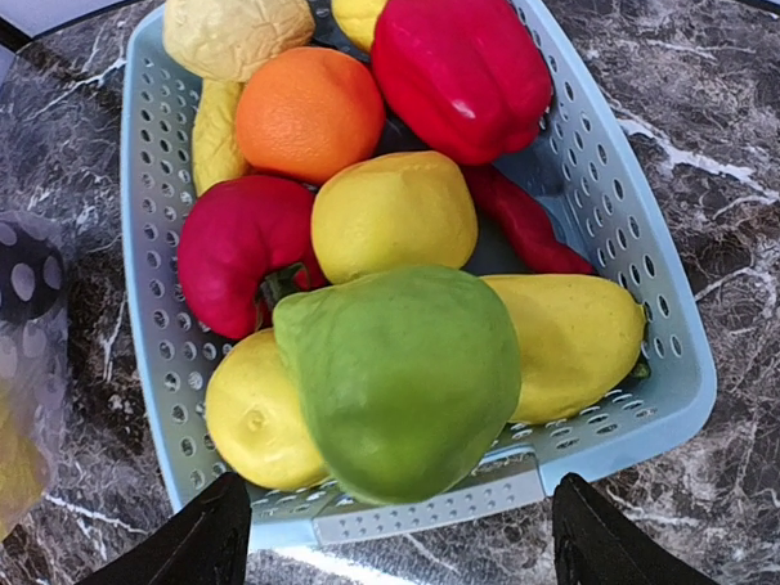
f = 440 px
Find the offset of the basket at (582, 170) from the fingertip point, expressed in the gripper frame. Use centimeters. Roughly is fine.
8 cm to the right / 5 cm up / 12 cm forward.

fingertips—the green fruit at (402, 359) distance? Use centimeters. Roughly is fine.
Approx. 3 cm.

